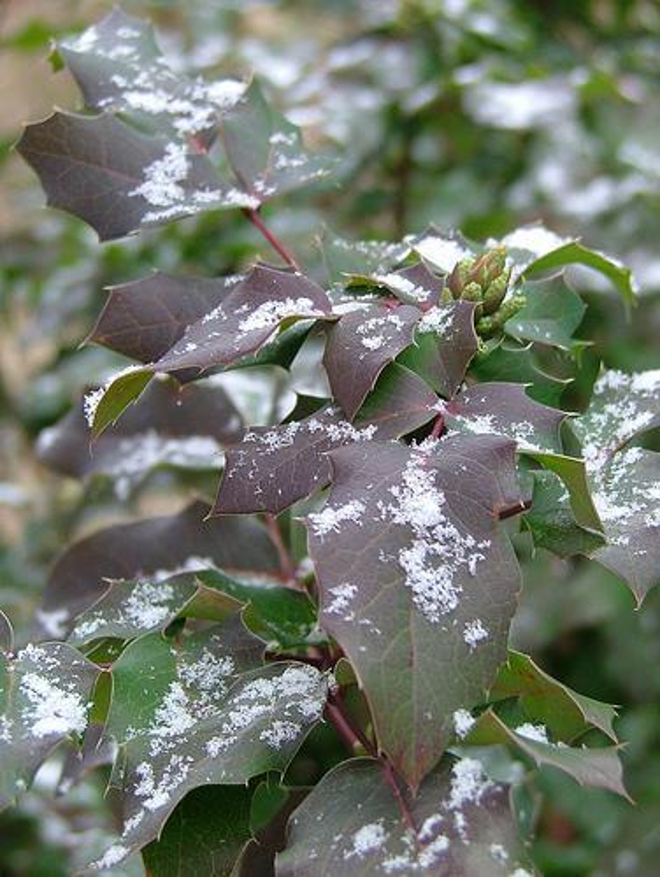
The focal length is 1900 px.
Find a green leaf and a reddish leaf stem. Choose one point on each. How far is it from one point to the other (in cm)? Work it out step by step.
Green leaf: at (416, 583), depth ≈ 28.9 cm
Reddish leaf stem: at (369, 748), depth ≈ 32.4 cm
Difference in the image plane ≈ 3.1 cm
Depth difference = 32.4 - 28.9 = 3.5 cm
Total distance = sqrt(difference in the image plane^2 + depth difference^2) = sqrt(3.1^2 + 3.5^2) = 4.7 cm
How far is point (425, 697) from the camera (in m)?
0.28
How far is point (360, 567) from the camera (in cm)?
28.9
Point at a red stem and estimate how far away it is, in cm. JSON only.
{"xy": [281, 549], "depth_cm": 41.7}
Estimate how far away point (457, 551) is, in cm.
29.3
